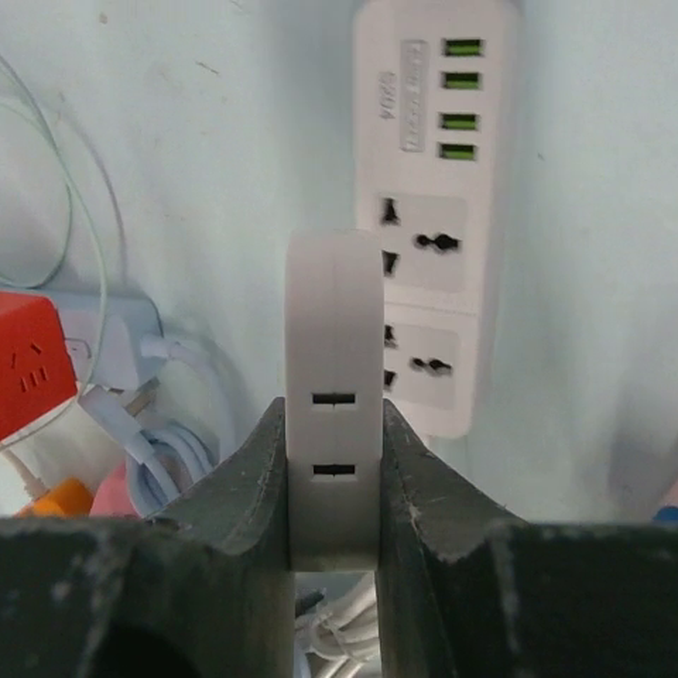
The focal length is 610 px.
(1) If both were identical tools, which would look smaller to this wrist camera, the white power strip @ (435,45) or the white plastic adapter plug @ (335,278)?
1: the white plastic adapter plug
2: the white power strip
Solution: 2
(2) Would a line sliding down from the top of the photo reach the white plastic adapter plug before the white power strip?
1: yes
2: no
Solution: 2
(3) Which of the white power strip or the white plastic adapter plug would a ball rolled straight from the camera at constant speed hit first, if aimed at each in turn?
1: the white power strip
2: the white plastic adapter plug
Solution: 2
